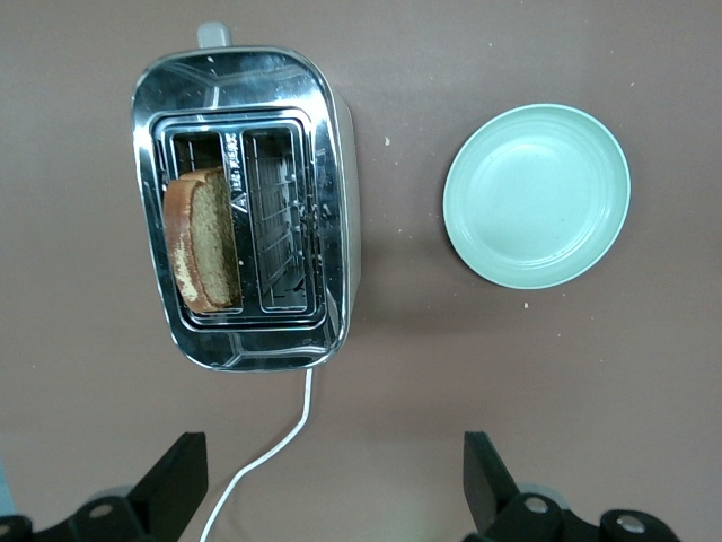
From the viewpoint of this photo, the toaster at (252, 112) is 308 millimeters away.
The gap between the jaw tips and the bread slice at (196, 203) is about 210 millimeters.
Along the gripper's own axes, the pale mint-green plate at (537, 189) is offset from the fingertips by 203 millimeters to the right, 130 millimeters up and 335 millimeters forward.
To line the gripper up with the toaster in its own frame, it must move 165 millimeters up.
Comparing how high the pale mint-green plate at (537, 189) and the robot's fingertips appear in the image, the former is higher.
